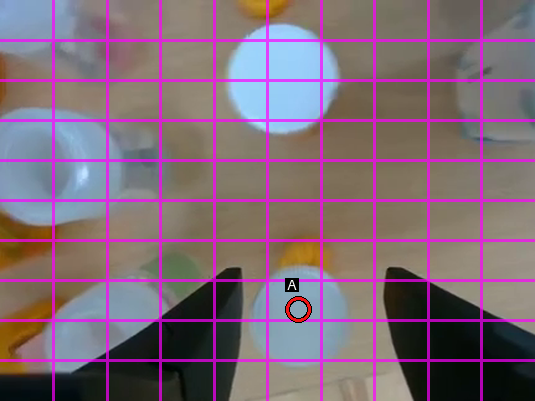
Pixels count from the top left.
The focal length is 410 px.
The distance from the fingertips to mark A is 14 millimeters.
